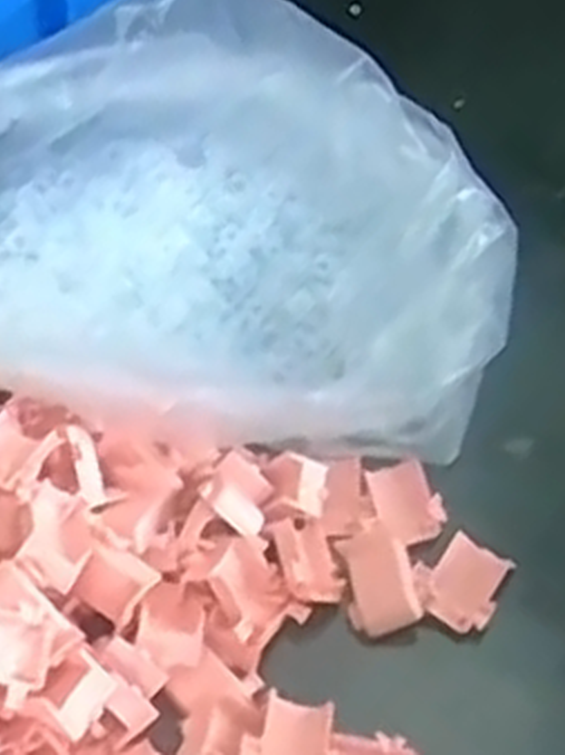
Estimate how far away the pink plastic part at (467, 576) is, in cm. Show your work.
Endpoints: (486, 548), (441, 622)
Actual size ~ 2.9 cm
Size in the image = sqrt((486 - 441)**2 + (622 - 548)**2) = 87 px
Focal length ~ 1290 px
Distance = focal length * actual size / size in the image = 1290 * 2.9 / 87 = 43.0 cm
